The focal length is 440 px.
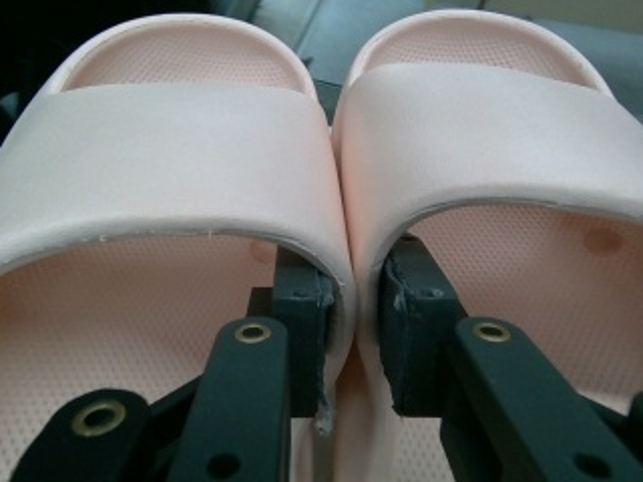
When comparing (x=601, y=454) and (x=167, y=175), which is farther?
(x=167, y=175)

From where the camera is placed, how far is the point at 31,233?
0.249 ft

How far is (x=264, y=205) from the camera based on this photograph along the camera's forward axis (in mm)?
86

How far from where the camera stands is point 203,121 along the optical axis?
100 mm

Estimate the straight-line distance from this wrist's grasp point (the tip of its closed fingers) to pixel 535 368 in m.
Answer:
0.058

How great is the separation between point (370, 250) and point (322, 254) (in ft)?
0.035

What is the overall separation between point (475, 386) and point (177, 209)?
0.058 m

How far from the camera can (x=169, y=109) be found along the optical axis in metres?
0.101

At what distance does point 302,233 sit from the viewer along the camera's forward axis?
86mm

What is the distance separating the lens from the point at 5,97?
3.950 ft

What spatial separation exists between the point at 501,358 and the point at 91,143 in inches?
3.49

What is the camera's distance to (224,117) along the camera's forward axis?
0.103m

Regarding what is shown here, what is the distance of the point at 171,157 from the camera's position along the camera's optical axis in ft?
0.296

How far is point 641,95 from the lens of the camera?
5.536 feet

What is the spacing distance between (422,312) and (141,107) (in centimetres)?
7.8

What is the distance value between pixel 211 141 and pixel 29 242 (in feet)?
0.133

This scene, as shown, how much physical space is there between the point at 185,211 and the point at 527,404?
0.062 meters

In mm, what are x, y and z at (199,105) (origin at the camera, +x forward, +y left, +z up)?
(105, 29, 33)

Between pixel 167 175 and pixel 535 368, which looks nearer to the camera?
pixel 535 368

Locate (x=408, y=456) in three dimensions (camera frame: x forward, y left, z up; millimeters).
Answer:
(110, -22, -54)

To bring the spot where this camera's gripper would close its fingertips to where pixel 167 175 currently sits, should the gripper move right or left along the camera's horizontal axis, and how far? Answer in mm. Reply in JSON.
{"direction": "left", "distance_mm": 37}

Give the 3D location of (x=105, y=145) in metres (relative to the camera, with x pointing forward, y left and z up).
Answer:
(0.091, 0.046, 0.020)

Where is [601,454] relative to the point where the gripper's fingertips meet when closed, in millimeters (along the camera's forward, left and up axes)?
(-66, -24, -16)
